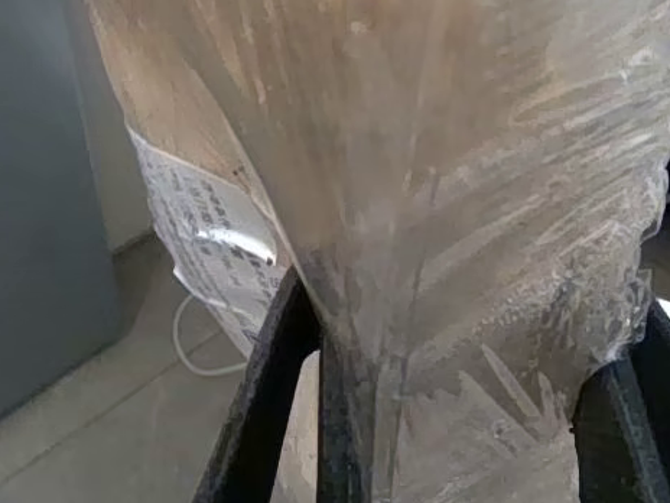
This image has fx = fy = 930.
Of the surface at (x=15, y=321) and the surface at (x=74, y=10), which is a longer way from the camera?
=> The surface at (x=15, y=321).
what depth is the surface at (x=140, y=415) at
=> About 126.5 cm.
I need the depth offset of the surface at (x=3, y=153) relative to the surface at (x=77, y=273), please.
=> About -17.8 cm.
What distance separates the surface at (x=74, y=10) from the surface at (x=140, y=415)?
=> About 55.2 cm.
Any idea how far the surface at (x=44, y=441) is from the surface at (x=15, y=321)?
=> About 18.0 cm.
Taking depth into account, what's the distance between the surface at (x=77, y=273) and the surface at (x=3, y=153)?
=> About 22.1 cm.
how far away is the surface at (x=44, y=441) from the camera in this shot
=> About 123.1 cm.
